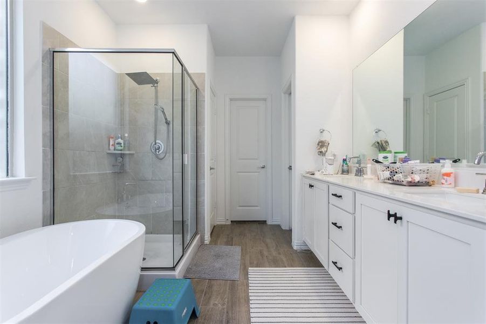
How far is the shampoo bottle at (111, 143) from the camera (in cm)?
228.1
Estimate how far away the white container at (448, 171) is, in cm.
136.9
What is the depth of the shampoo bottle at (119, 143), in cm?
228.9
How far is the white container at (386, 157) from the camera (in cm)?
194.3
